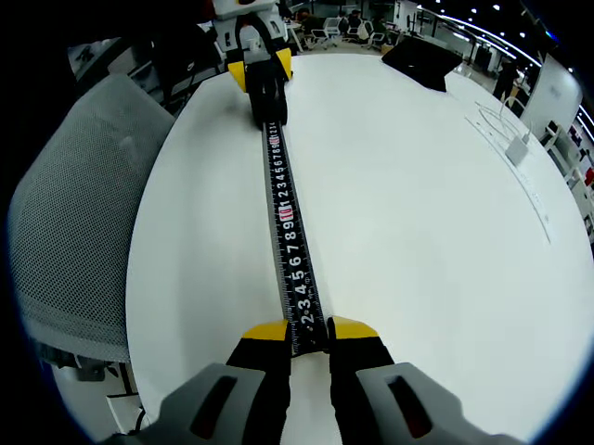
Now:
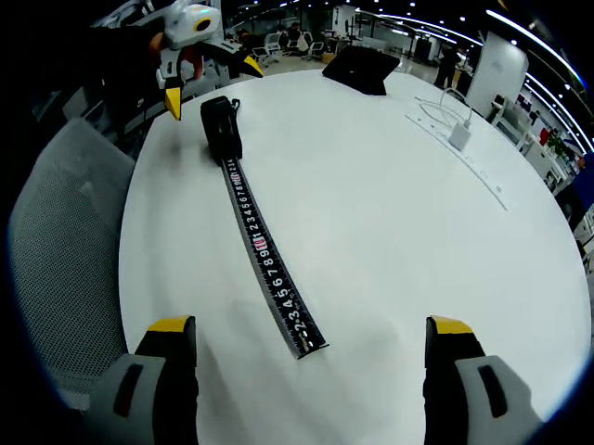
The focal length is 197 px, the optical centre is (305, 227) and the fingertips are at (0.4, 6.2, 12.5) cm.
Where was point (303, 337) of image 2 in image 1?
[308, 332]
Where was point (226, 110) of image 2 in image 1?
[274, 73]
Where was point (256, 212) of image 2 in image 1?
[289, 178]
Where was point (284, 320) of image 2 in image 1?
[291, 308]
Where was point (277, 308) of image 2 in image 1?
[287, 292]
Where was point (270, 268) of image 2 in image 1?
[291, 243]
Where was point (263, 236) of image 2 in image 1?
[290, 205]
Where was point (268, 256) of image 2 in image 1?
[292, 228]
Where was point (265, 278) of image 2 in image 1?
[282, 255]
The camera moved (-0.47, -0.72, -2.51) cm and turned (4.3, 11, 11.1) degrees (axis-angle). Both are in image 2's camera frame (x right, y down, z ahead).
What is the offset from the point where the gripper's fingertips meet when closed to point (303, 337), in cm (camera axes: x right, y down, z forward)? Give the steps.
Same point in image 1: (308, 332)
Lens distortion: too large to triangulate
Estimated depth ≈ 12.7 cm
Right of the camera ≈ -0.1 cm
Down from the camera ≈ 7.9 cm
From the fingertips = (right, down, depth) − fingertips = (-0.1, 7.9, 12.7) − (0.4, 6.2, 12.5) = (-0.5, 1.7, 0.2) cm
Is that point where the fingertips would close? maybe
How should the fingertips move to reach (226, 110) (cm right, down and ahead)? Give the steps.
Same point in image 1: (274, 73)
Lens distortion: too large to triangulate
Estimated depth ≈ 20.4 cm
Right of the camera ≈ -9.9 cm
Down from the camera ≈ -14.9 cm
From the fingertips = (right, down, depth) − fingertips = (-9.9, -14.9, 20.4) − (0.4, 6.2, 12.5) = (-10.3, -21.1, 7.9) cm
Is that point where the fingertips would close? no
